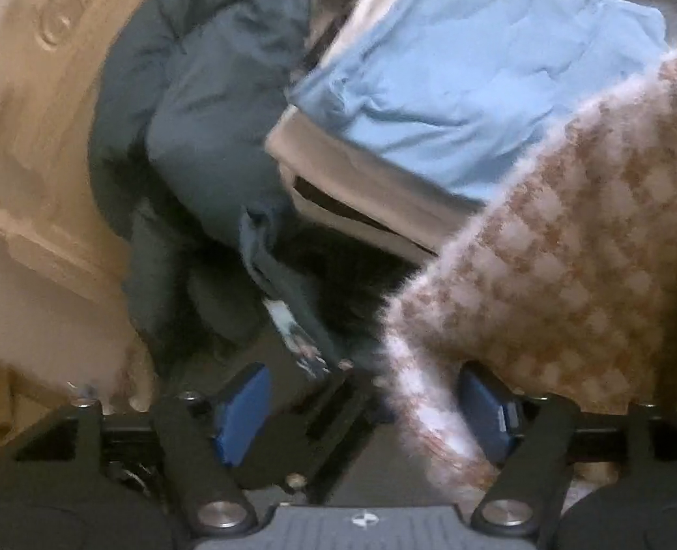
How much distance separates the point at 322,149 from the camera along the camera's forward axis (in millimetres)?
360

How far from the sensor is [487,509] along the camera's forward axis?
2.37 inches

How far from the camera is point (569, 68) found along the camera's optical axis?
36.8cm

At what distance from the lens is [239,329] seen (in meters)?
0.75

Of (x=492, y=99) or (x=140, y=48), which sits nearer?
(x=492, y=99)

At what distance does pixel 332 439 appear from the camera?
24.6cm

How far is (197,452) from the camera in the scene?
78 mm

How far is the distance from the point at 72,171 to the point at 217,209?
706 millimetres

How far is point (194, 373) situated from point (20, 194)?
2.484 feet

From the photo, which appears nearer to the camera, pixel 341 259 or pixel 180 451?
pixel 180 451

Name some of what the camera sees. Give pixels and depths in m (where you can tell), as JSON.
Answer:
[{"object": "dark teal duvet", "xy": [214, 85], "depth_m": 0.643}, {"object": "garment", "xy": [663, 234]}]

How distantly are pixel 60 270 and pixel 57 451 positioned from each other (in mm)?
1253

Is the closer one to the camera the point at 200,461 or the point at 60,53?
the point at 200,461

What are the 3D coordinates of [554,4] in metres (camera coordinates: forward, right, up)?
(0.385, 0.206, 0.263)

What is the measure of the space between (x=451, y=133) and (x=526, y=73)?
0.336 ft

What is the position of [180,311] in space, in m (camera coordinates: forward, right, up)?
(0.833, -0.281, -0.065)

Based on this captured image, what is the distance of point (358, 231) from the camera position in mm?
398

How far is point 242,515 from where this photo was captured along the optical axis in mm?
62
